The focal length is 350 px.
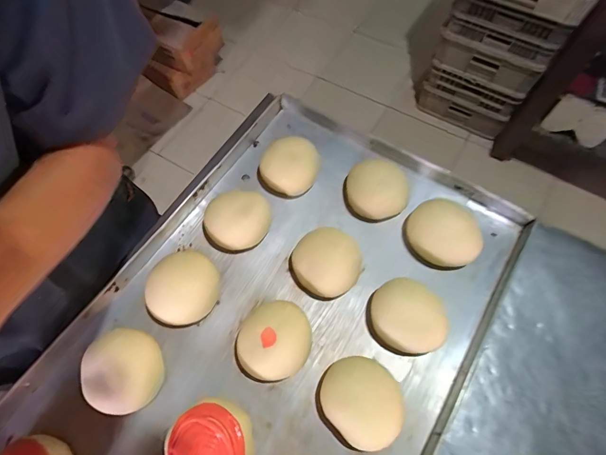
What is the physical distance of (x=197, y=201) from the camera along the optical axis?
52.6 cm

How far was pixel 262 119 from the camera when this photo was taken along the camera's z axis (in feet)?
1.883

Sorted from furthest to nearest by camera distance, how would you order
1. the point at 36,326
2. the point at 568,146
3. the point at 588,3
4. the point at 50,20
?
the point at 568,146 → the point at 588,3 → the point at 36,326 → the point at 50,20

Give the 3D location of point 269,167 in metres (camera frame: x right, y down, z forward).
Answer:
(-0.050, -0.089, 0.512)

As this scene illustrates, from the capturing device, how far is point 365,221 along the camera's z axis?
0.515 metres

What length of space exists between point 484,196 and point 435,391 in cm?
28.5

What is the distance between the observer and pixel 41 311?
0.391 metres

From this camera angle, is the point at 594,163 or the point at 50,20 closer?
the point at 50,20

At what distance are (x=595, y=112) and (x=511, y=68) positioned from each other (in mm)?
316

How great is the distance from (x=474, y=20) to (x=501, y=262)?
1.128 metres

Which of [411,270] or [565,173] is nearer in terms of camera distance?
[411,270]

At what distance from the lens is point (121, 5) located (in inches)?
10.58

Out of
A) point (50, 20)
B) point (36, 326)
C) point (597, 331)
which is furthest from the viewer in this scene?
point (597, 331)

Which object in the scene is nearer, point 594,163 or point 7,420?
point 7,420

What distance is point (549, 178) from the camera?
4.798ft

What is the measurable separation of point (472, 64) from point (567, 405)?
4.292ft

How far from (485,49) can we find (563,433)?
1.315m

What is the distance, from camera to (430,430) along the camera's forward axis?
395 mm

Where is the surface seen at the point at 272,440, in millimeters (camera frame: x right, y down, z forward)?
(-36, 248, 404)

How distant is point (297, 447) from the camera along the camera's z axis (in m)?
0.400

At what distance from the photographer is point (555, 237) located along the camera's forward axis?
49.5 centimetres

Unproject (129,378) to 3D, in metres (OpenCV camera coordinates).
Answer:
(-0.200, 0.173, 0.396)

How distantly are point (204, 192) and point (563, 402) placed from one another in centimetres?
54.8
